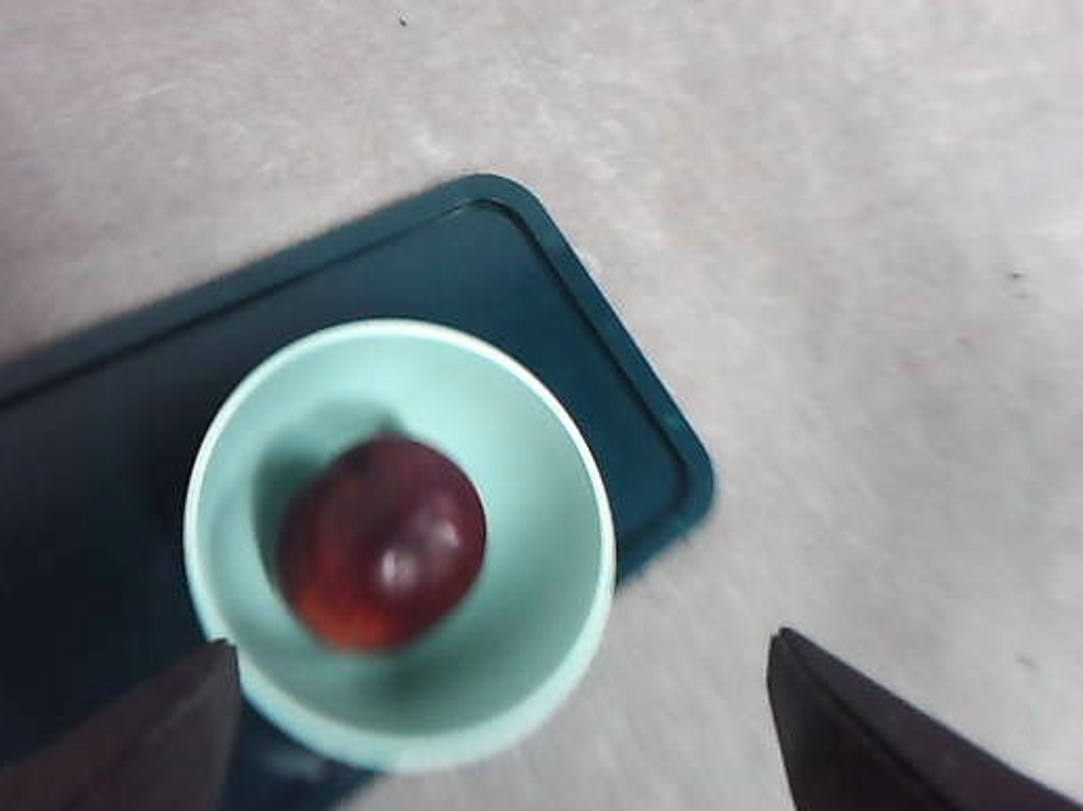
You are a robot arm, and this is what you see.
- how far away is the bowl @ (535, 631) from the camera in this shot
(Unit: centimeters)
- Judging by eye, the bowl @ (535, 631) is 29 centimeters from the camera.
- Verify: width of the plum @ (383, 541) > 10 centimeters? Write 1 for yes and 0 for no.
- 0
